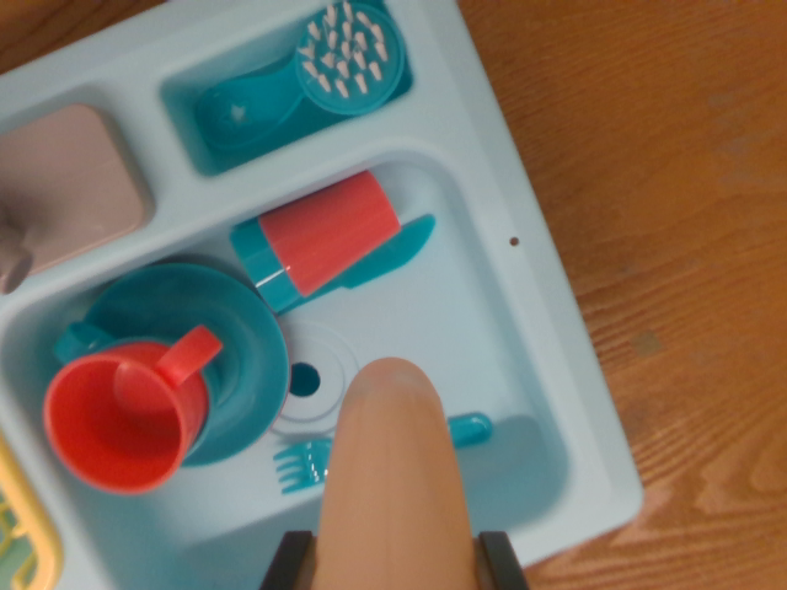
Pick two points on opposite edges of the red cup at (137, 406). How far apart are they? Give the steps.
Real size ≈ 5.8 cm
Edge pixels: (123, 343), (155, 486)
Apparent size = sqrt((155 - 123)^2 + (486 - 343)^2) = 147 px
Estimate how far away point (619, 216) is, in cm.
39.3
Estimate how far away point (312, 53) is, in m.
0.28
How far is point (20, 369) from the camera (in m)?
0.31
